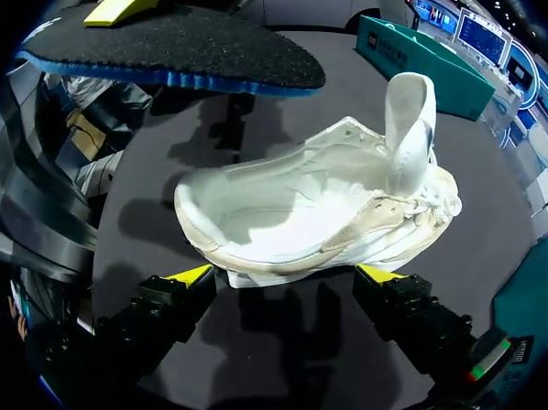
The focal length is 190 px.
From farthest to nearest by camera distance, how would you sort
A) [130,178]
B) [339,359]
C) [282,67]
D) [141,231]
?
[130,178] → [141,231] → [339,359] → [282,67]

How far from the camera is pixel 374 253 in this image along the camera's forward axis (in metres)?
0.13

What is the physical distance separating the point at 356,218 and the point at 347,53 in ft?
2.02

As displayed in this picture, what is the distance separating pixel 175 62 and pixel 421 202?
14.8 cm

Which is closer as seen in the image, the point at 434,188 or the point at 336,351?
the point at 434,188

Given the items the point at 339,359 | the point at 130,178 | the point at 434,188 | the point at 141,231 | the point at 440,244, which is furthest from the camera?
the point at 130,178

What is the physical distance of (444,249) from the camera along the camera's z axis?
173 mm

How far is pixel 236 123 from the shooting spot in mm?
293

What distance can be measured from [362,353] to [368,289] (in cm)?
11.9

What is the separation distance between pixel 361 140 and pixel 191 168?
22.4cm

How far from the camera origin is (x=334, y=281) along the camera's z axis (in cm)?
17.9

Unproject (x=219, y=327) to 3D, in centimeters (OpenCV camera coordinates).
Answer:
(-5.7, 12.5, 16.5)

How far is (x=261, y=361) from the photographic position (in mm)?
146

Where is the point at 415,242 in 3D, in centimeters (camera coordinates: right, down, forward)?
(12.6, 3.5, 13.8)

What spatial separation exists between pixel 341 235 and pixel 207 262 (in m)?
0.15

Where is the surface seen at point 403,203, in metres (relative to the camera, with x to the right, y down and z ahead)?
(0.079, 0.000, 0.100)

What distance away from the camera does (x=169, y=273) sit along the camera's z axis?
19.2cm

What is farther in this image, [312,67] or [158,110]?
[158,110]

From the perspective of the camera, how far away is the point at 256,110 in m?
0.30

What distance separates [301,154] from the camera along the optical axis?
136 millimetres

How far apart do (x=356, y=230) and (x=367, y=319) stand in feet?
0.42

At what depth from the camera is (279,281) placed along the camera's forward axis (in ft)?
0.57

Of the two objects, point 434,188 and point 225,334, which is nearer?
point 434,188
